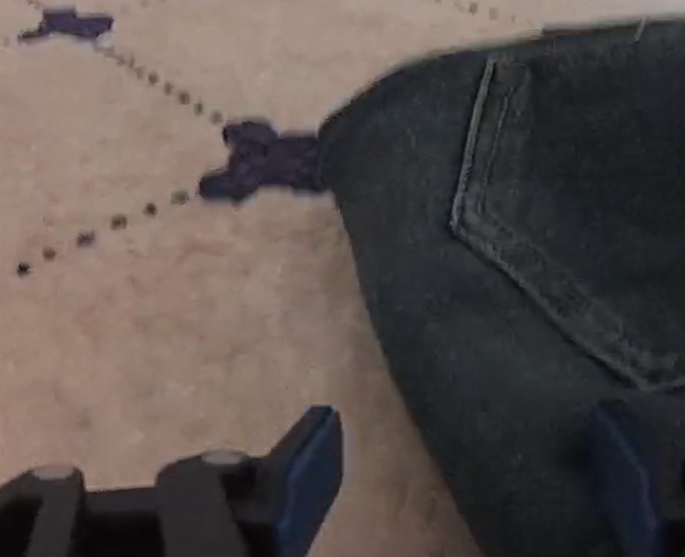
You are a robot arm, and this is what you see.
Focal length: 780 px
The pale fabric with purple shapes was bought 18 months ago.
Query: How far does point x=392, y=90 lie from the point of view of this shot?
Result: Point x=392, y=90 sits about 23.8 cm away.
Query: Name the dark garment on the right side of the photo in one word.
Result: Jeans
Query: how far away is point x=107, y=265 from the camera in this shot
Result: I'd estimate 26.5 cm.
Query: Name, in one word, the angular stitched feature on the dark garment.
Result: Pocket
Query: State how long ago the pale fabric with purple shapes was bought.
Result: 18 months ago
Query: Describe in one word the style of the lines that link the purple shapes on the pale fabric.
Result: Dotted
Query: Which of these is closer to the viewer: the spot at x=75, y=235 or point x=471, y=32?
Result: Going with the spot at x=75, y=235.
